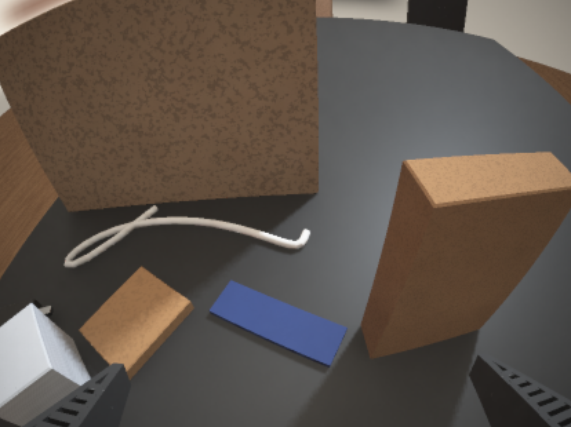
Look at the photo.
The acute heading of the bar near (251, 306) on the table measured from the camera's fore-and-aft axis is 60°.
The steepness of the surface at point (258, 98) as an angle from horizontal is 90°.
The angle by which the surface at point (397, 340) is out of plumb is 0°.
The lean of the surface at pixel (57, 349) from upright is 0°.
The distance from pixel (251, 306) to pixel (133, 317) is 7.8 centimetres.
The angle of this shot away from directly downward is 46°.
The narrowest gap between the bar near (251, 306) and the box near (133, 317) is 1.2 centimetres.
